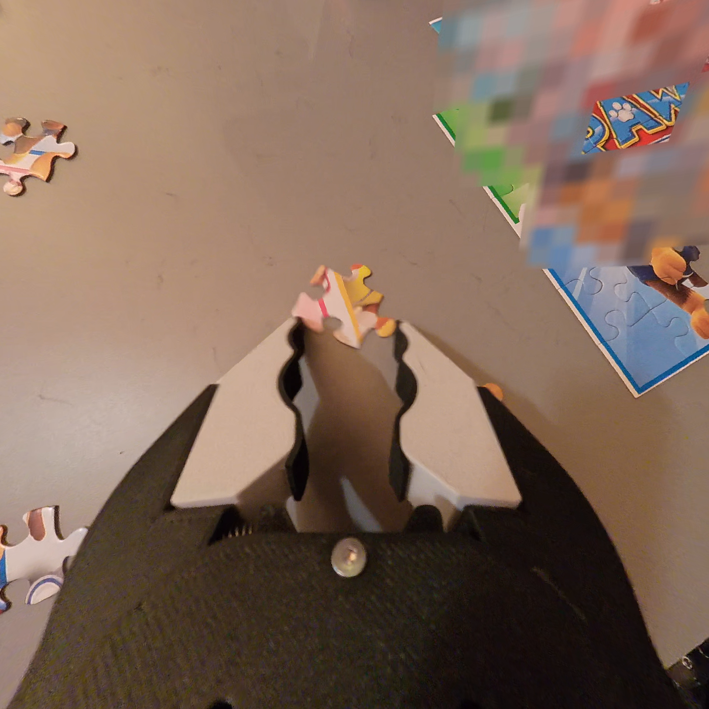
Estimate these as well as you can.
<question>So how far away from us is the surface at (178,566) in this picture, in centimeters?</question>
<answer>5.2</answer>
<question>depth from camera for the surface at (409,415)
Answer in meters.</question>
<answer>0.083</answer>
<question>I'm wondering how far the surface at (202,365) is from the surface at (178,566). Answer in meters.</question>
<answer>0.109</answer>
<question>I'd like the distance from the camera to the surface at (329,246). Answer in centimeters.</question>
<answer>16.3</answer>
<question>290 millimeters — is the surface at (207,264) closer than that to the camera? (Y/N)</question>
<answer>Y</answer>
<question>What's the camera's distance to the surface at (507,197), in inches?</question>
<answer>6.8</answer>
